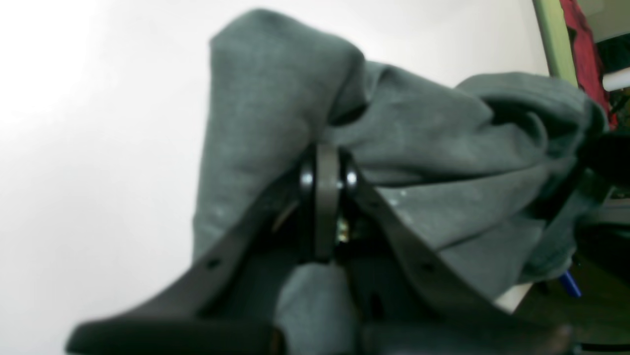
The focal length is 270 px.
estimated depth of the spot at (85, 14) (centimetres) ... 10.0
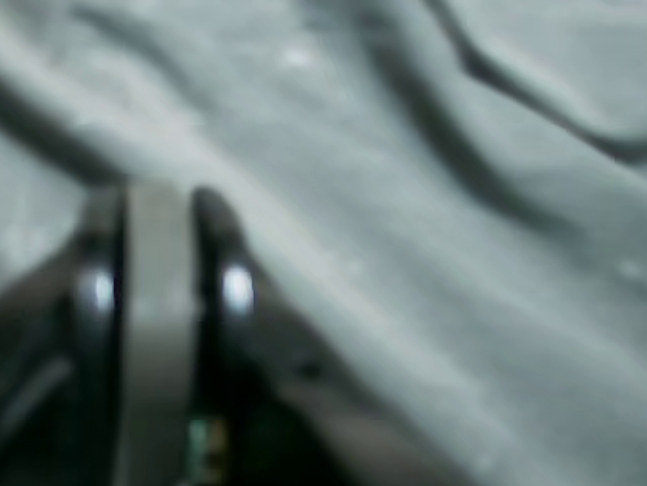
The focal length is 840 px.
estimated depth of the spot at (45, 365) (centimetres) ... 8.4
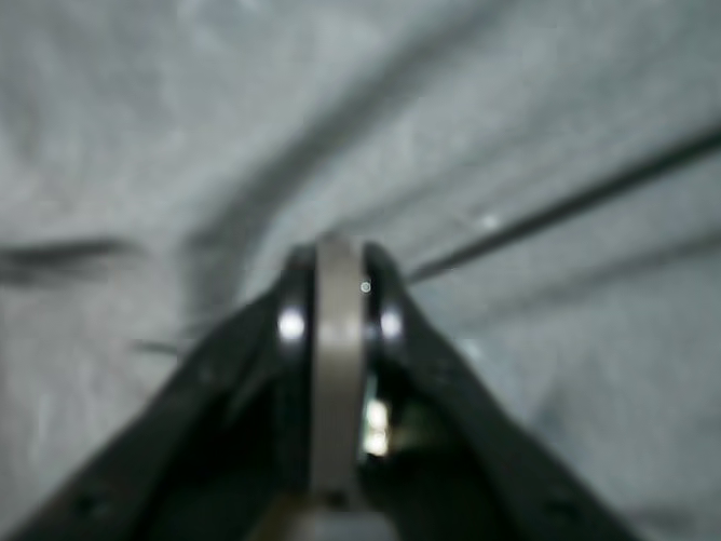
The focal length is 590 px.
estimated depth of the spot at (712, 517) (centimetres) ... 13.1
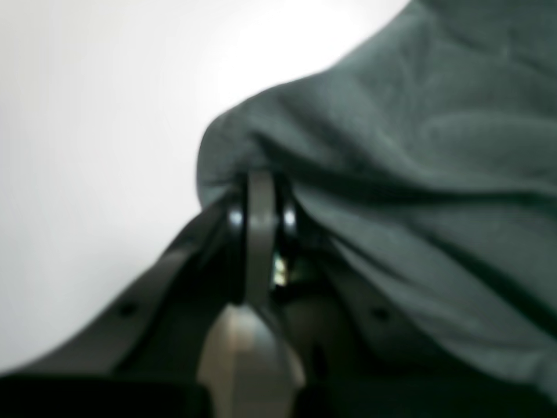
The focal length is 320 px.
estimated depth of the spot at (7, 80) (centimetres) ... 11.3
